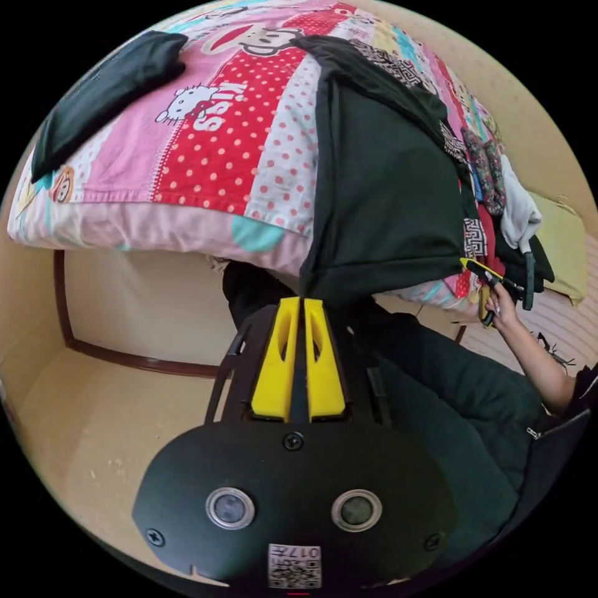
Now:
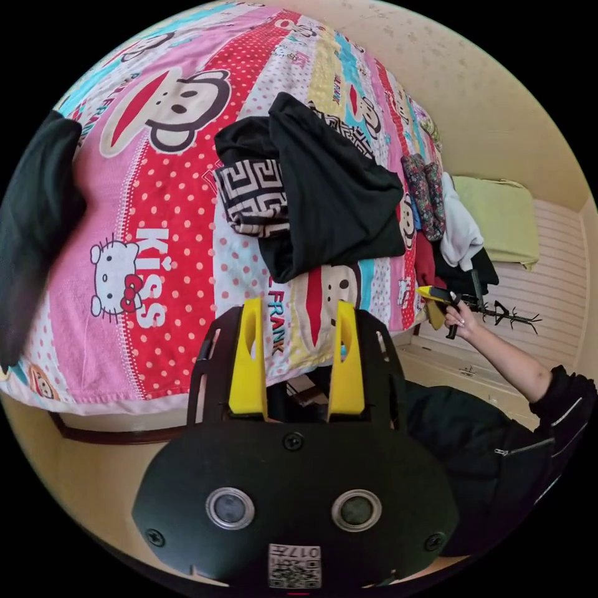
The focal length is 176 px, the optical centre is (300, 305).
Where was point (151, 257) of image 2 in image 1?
[227, 93]
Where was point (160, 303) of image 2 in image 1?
[221, 117]
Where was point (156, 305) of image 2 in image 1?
[216, 118]
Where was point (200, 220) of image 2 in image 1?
[275, 82]
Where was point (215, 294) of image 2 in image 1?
[273, 122]
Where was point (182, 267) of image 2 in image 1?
[251, 102]
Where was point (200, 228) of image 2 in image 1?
[274, 86]
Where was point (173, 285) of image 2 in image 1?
[238, 109]
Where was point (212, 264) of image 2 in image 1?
[278, 104]
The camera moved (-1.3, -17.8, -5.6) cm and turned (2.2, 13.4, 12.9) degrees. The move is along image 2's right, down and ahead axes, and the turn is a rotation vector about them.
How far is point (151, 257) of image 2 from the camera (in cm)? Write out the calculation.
Same point in image 1: (227, 93)
Lens distortion: too large to triangulate
Depth ≈ 13.8 cm
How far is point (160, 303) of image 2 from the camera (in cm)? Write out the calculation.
Same point in image 1: (221, 117)
Lens distortion: too large to triangulate
Depth ≈ 14.8 cm
